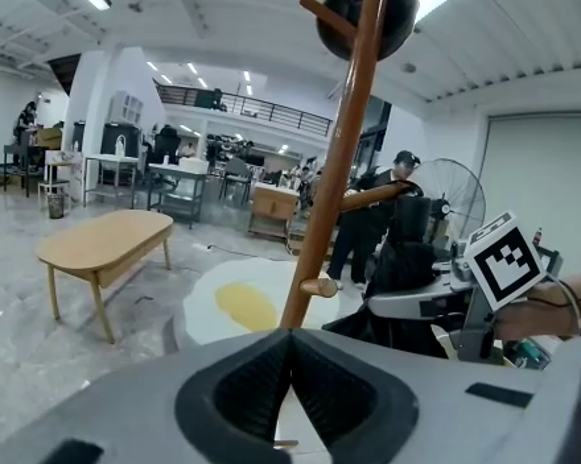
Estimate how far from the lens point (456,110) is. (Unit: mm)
Around 2165 mm.
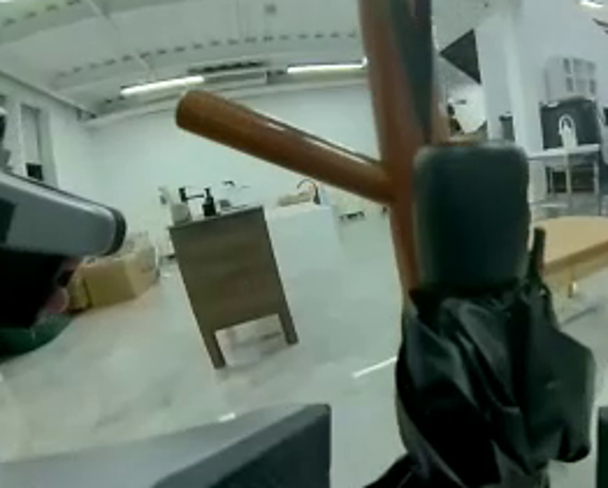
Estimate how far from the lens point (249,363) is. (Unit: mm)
Around 1917 mm.
